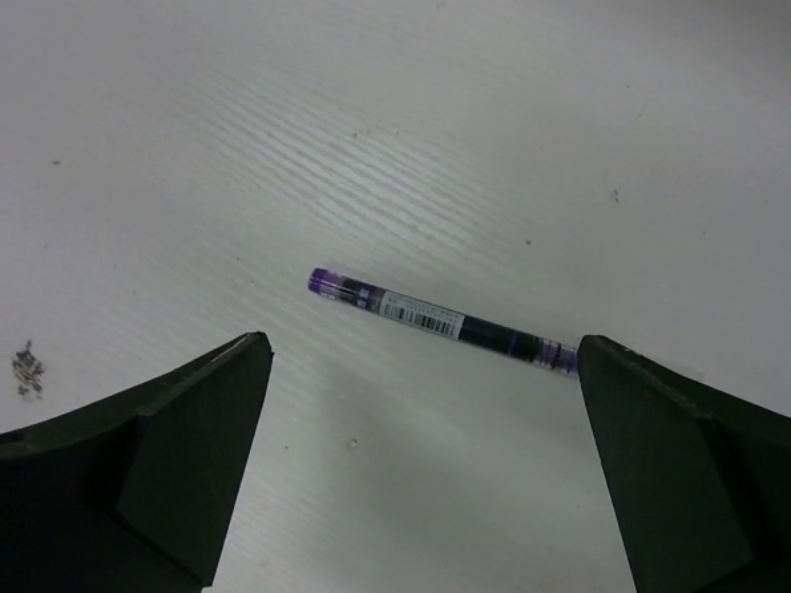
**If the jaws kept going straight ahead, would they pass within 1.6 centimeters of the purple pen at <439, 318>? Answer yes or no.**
No.

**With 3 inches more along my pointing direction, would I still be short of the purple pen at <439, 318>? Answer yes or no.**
No.

